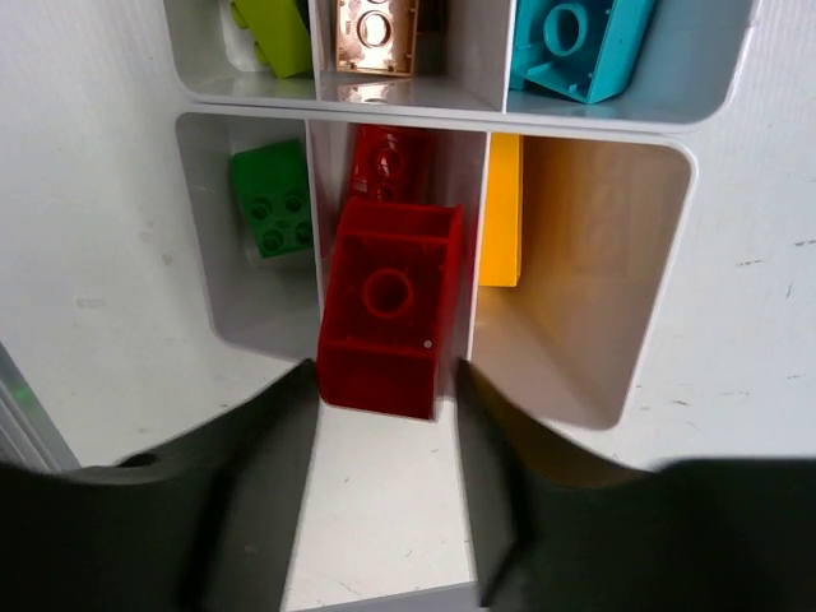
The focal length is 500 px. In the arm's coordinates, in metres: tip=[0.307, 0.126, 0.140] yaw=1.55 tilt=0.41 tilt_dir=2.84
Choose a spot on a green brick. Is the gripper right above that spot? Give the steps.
Green brick: at (270, 175)
Going straight down, the gripper lands at: (387, 368)
Offset right in the picture ≈ -0.044 m
Offset up in the picture ≈ 0.034 m
Picture right, in the arm's axes = (cos(yaw), sin(yaw)) = (cos(1.55), sin(1.55)) = (0.021, 1.000)
Picture up, in the arm's axes = (-sin(yaw), cos(yaw)) = (-1.000, 0.021)
Move = offset right × picture right + offset up × picture up = -0.044 × (0.021, 1.000) + 0.034 × (-1.000, 0.021) = (-0.035, -0.043) m
Goal = tip + move = (0.307, 0.126) + (-0.035, -0.043) = (0.272, 0.083) m
Distance to move = √((-0.035)² + (-0.043)²) = 0.055 m
Lined up (within 0.02 m)? 0.055 ≥ 0.02, so no
